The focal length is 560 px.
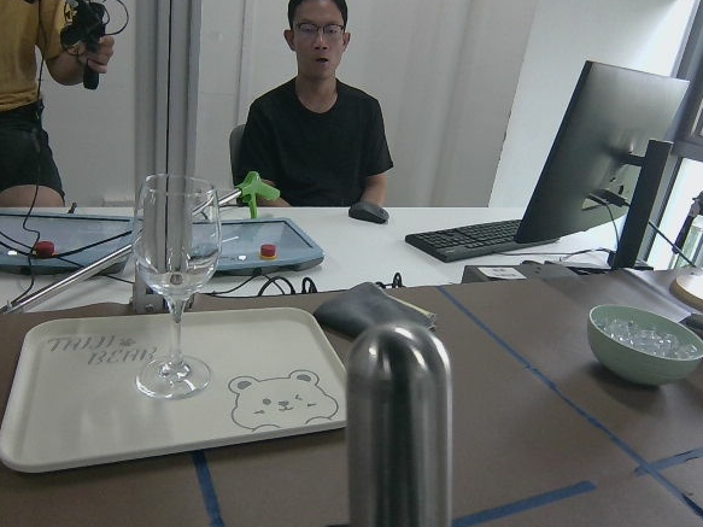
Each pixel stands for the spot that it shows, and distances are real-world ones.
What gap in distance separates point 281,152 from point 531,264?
2.327ft

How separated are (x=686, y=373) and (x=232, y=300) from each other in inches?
24.10

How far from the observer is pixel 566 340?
2.783 ft

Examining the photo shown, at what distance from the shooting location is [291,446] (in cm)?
54.4

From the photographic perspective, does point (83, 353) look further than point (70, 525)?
Yes

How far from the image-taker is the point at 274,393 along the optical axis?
2.034ft

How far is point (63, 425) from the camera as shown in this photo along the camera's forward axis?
527mm

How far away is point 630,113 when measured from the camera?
3.579ft

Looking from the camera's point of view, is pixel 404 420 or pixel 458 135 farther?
pixel 458 135

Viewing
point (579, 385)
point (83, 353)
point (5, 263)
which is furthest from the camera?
point (5, 263)

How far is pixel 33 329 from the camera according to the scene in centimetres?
65.9

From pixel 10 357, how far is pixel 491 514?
0.527 metres

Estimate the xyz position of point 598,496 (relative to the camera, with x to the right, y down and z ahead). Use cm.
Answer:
(23.7, 22.3, 53.5)

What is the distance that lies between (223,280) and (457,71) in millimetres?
1812

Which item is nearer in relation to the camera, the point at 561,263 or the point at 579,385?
the point at 579,385

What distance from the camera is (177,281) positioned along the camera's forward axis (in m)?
0.553

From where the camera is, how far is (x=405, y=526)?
0.353ft

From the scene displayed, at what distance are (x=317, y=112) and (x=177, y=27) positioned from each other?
93.3 centimetres

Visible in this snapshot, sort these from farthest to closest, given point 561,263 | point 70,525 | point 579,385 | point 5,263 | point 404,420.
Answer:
point 561,263 > point 5,263 > point 579,385 > point 70,525 > point 404,420

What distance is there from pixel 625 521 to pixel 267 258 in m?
0.704

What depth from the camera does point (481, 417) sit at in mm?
632

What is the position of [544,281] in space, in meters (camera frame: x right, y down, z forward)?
(0.377, 0.035, 1.092)

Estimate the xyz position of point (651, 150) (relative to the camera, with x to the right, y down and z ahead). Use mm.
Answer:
(592, -224, 1095)
